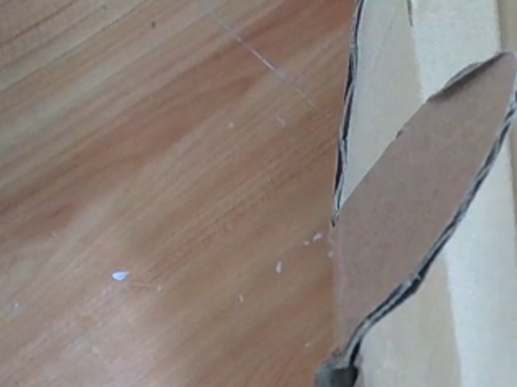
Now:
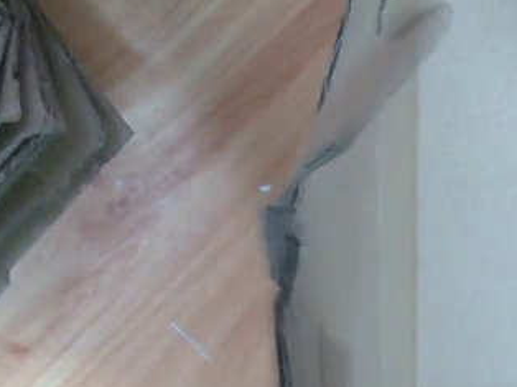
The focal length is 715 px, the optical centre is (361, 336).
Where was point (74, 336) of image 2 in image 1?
out of view
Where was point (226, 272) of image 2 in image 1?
[50, 383]
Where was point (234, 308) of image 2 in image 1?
out of view
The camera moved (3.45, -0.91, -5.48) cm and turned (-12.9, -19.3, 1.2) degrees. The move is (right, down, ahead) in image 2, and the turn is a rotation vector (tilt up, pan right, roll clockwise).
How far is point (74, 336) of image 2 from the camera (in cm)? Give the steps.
Same point in image 1: out of view, so can't triangulate
Estimated depth ≈ 27.7 cm
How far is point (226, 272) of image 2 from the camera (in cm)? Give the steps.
Same point in image 1: (50, 383)
Lens distortion: small
Without the rotation = (50, 383) rotated by (12.9, 19.3, -1.2) degrees = (307, 226)
Disparity in x = 307 - 226 = 81 px
Pixels from centre = 307 - 361 = -54 px
Depth = (focal length · move right - pixels from centre · move ahead) / disparity = (715 · 3.45 - (-54) · (-5.48)) / 81 = (2466.75 - 295.92) / 81 = 2170.83 / 81 = 26.8 cm
